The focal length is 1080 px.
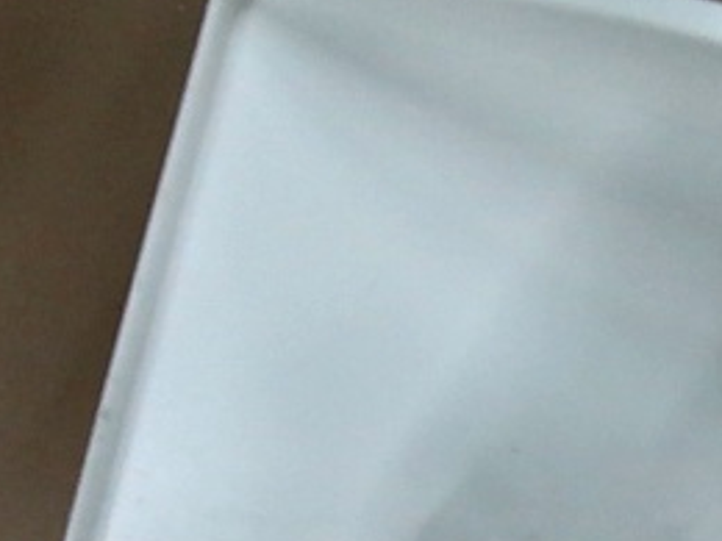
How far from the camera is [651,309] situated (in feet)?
0.703

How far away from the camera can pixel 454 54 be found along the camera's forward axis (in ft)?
0.641

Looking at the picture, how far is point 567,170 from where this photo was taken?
0.689 ft

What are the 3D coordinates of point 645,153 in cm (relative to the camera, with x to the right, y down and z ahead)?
(5.4, -2.2, 20.1)

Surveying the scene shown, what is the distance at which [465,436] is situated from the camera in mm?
221

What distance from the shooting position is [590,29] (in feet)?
0.483

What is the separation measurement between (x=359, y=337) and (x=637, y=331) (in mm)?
57

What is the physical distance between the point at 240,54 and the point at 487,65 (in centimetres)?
4.5

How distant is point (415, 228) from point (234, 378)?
1.90 inches

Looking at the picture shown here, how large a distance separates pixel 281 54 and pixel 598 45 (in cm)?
7.0

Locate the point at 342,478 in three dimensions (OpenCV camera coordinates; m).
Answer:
(-0.004, 0.044, 0.226)

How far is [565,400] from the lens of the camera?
0.217 metres

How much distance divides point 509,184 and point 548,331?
0.031 metres

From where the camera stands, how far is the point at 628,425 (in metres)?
0.215

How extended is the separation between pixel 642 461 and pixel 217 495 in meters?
0.089

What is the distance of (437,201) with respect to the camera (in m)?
0.219

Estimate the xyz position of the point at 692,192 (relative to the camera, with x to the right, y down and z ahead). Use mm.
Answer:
(64, -15, 205)

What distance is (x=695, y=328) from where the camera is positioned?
0.698 feet
